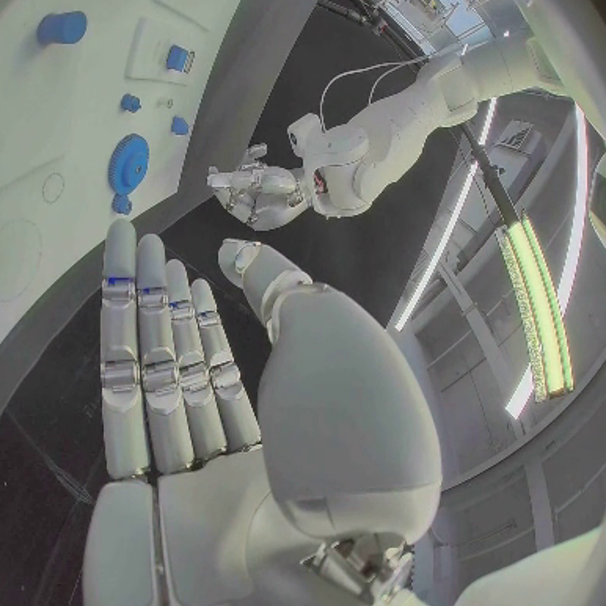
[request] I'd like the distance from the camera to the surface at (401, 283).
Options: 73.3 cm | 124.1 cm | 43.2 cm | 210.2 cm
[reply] 124.1 cm
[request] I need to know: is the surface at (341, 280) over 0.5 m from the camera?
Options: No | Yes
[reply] Yes
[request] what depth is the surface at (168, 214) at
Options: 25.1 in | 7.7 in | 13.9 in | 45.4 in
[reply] 13.9 in
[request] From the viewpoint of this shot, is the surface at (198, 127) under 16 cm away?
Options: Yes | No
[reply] No
